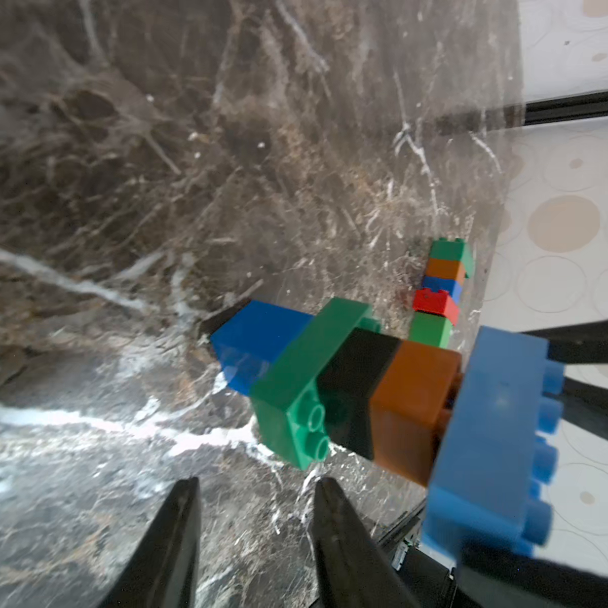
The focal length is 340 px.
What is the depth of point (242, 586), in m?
0.219
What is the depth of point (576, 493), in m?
0.597
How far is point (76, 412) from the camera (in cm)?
12.0
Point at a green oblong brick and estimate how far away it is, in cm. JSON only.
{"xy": [283, 395], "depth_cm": 12.0}
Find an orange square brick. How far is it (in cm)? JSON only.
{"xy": [416, 387], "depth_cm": 10.8}
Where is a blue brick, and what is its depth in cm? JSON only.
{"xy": [257, 334], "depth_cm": 15.4}
